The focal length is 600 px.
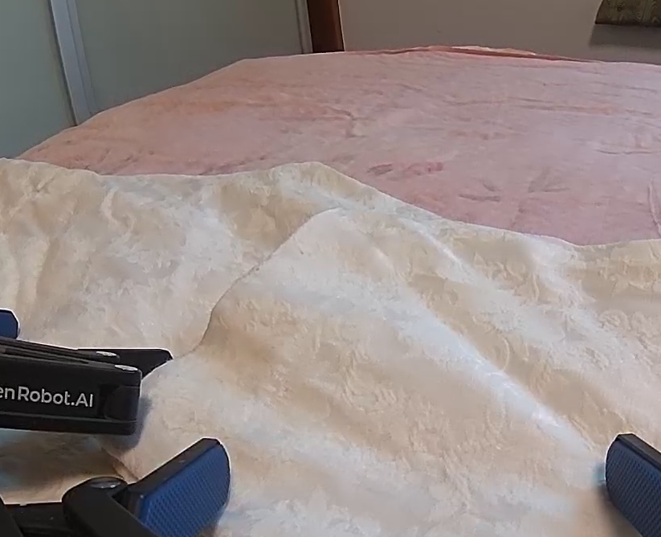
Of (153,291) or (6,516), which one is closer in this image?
(6,516)

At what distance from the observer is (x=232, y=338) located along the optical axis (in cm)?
20.9

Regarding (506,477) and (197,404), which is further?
(197,404)

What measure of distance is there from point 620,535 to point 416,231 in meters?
0.15

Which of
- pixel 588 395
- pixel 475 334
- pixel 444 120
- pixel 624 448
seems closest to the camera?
pixel 624 448

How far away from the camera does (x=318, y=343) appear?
0.20 metres

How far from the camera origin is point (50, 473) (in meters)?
0.18

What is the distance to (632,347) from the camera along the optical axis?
0.17 metres

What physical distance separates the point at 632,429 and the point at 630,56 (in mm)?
1450

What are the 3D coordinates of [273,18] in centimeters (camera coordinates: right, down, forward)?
(-17.5, -69.1, 155.9)

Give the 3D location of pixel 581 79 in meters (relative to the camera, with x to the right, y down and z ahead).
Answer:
(0.262, -0.207, 0.577)

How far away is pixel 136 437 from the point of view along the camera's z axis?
17.8 cm

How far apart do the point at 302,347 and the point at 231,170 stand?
0.27 m

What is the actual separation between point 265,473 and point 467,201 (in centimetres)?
23.1

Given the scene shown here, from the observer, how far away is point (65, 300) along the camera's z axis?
28.4 centimetres

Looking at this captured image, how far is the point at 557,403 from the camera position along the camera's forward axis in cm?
16.7

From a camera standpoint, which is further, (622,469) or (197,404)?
(197,404)

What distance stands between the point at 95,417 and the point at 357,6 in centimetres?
171.2

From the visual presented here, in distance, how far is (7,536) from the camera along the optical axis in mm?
71

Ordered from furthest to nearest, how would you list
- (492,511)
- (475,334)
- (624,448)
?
(475,334) → (492,511) → (624,448)

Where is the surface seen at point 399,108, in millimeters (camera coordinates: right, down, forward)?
(61, -148, 538)

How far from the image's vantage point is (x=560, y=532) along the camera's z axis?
0.13 meters

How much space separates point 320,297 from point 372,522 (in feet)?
0.31
